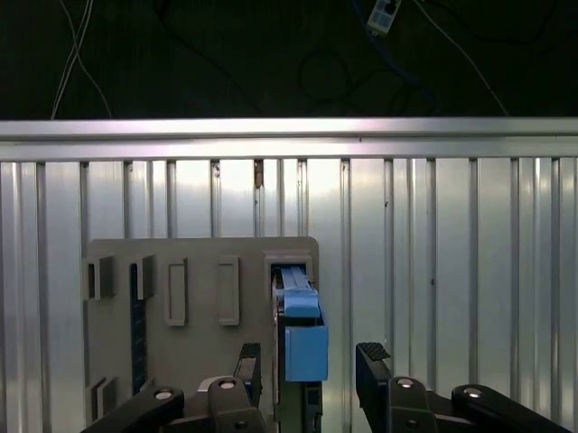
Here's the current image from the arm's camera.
Seen from the camera, the spot at pixel column 81, row 21 lies at a depth of 1156 millimeters.
Seen from the camera, the disk seen at column 304, row 335 lies at a depth of 171 millimeters.
Seen from the camera, the spot at pixel column 216, row 31 lies at a depth of 1157 millimeters.
Seen from the camera, the spot at pixel column 400, row 23 lies at a depth of 1161 millimeters.
Seen from the camera, the spot at pixel column 466, row 71 lies at a depth of 1172 millimeters.
Seen from the camera, the spot at pixel column 351, row 282 lies at a depth of 333 millimeters.
